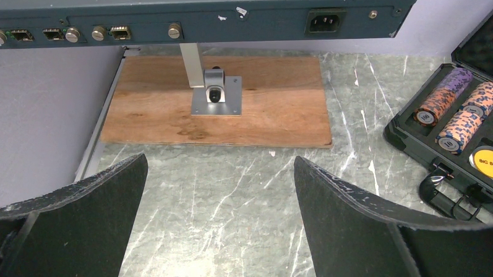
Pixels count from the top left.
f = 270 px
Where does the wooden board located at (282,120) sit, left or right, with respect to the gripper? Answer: Right
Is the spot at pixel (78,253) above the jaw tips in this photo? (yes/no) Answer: No
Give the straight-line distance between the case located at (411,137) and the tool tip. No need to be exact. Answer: 43 cm
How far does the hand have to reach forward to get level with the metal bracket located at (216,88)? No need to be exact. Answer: 29 cm
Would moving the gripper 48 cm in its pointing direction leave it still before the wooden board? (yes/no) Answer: No
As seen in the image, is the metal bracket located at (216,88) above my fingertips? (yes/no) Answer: Yes
